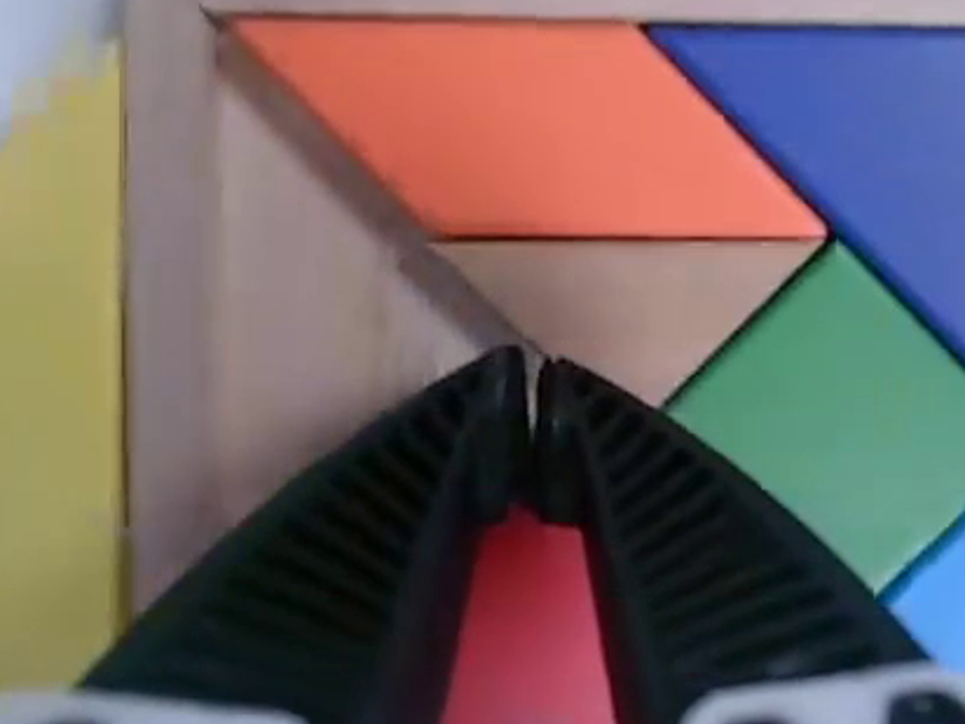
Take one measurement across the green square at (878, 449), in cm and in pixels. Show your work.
Real size ≈ 3.8 cm
Opposite edges: (751, 323), (954, 524)
Size in the image = sqrt((954 - 751)^2 + (524 - 323)^2) = 286 px
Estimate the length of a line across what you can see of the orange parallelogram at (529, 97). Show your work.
Real size ≈ 2.8 cm
Opposite edges: (529, 22), (529, 237)
Size in the image = 237 - 22 = 215 px
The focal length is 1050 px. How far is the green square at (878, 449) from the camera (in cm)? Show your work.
Depth = focal length * real size / size in the image = 1050 * 3.8 / 286 = 14.0 cm
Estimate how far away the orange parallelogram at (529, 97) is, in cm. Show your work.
Depth = focal length * real size / size in the image = 1050 * 2.8 / 215 = 13.7 cm
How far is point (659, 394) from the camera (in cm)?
13.8
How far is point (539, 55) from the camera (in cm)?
13.6
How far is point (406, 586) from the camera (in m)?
0.09
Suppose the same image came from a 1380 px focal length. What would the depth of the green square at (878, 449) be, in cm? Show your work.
Depth = focal length * real size / size in the image = 1380 * 3.8 / 286 = 18.3 cm
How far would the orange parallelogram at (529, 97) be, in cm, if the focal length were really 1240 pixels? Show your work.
Depth = focal length * real size / size in the image = 1240 * 2.8 / 215 = 16.1 cm
